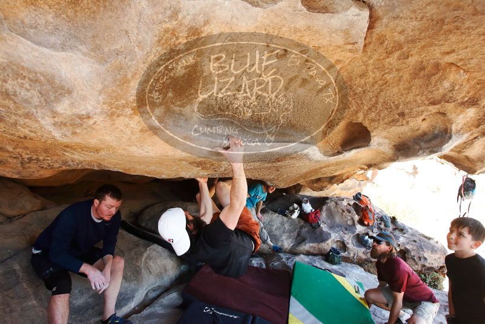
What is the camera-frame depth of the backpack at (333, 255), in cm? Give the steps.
Edge pixels: (333, 247), (333, 264)
True span parallel to the image plane ≈ 29.8 cm
Span in the image = 264 - 247 = 17 px
Focal length ≈ 290 px
Depth = focal length · true span / span in the image = 290 · 29.8 / 17 = 508.4 cm
